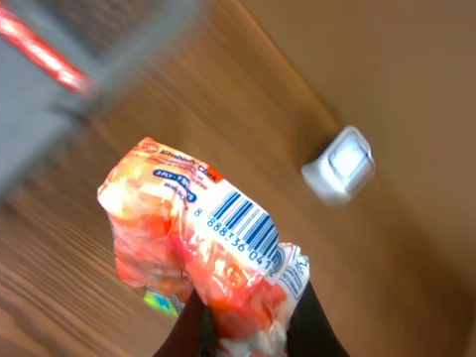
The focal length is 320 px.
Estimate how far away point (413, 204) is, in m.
0.794
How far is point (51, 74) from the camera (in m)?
0.449
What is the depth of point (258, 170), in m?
0.621
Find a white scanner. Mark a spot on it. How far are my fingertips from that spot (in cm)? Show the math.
Where the fingertips would meet: at (252, 293), depth ≈ 9.5 cm
White scanner: at (339, 165), depth ≈ 65.0 cm
Forward = object depth − fingertip depth = 65.0 − 9.5 = 55.5 cm
Right of the fingertips ≈ 17.0 cm
Down from the fingertips ≈ -6.3 cm
Total distance = √(forward² + right² + down²) = √(55.5² + 17.0² + (-6.3)²) = 58.4 cm
